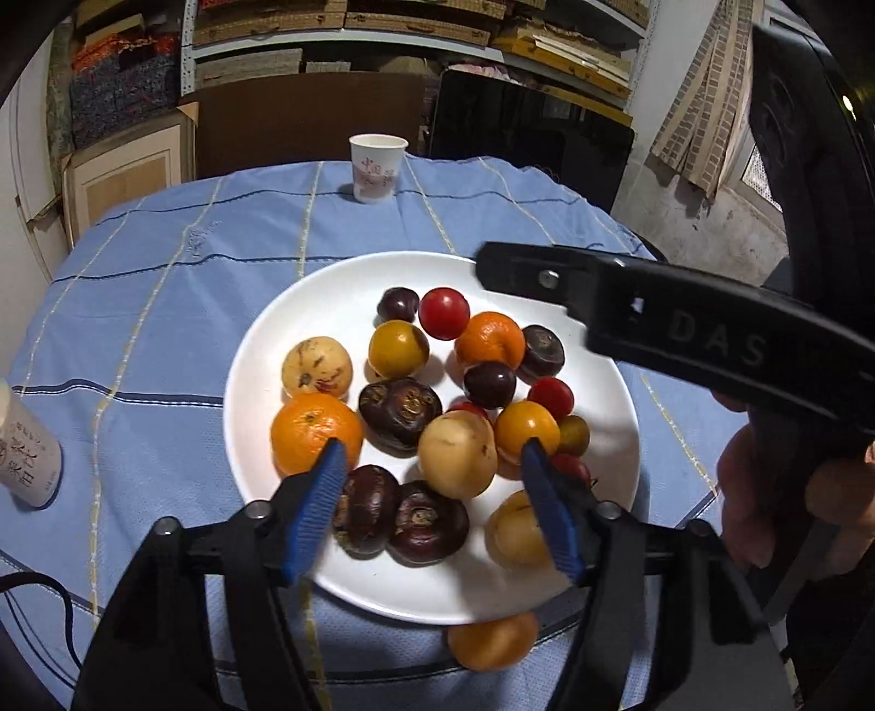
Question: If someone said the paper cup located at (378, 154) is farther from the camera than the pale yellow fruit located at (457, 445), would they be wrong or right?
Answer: right

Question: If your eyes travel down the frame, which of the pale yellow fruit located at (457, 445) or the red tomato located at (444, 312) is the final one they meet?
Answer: the pale yellow fruit

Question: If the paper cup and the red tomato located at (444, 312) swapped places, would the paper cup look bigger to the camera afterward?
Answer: yes

